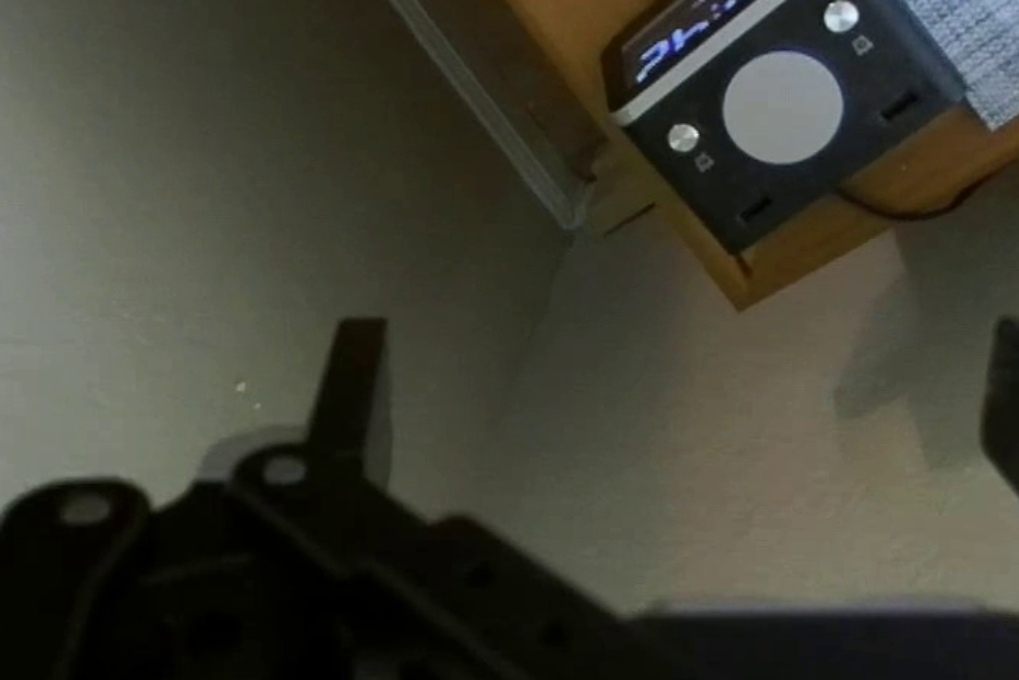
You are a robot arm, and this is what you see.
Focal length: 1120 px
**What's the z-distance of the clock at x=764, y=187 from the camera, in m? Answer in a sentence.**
In this image, the depth of the clock at x=764, y=187 is roughly 0.390 m.

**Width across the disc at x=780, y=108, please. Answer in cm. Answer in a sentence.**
The disc at x=780, y=108 is approximately 4.0 cm in width.

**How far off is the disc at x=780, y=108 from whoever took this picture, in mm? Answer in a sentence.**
Along the camera's viewing axis, the disc at x=780, y=108 is 376 mm out.

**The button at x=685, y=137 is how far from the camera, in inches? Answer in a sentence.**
The distance between the lens and the button at x=685, y=137 is 15.3 in.

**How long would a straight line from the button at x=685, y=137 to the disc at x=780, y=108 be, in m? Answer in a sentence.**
As the crow flies, the button at x=685, y=137 to the disc at x=780, y=108 is 0.034 m.

